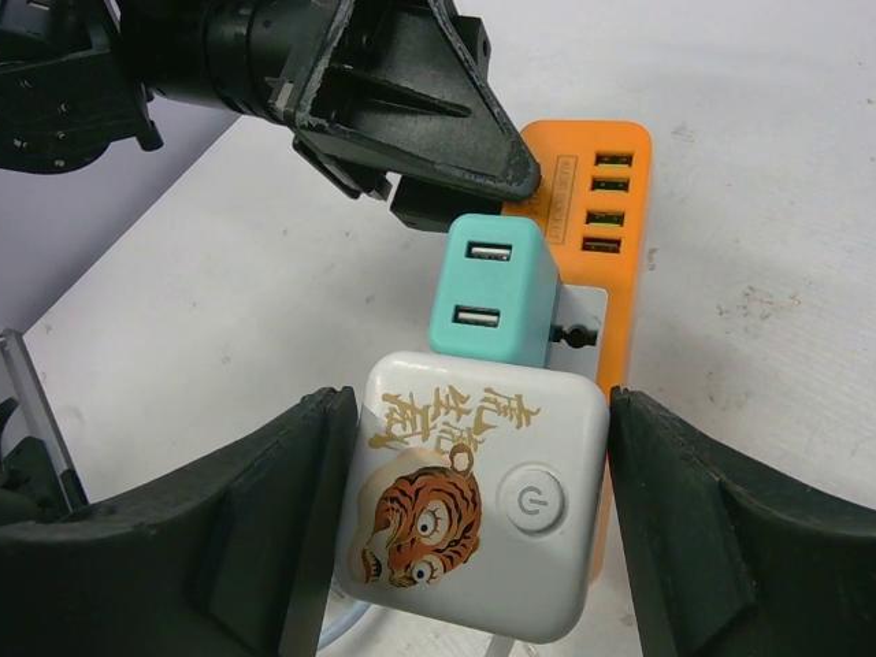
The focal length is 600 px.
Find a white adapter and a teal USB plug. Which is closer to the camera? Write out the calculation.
White adapter: at (477, 468), depth ~ 12.8 cm
Teal USB plug: at (493, 307), depth ~ 15.3 cm
Compare the depths: 12.8 < 15.3
Closer to the camera: white adapter
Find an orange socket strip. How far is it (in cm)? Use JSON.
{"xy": [594, 153], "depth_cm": 20.6}
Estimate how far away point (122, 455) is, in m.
0.44
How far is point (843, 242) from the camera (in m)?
0.29
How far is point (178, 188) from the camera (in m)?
0.63
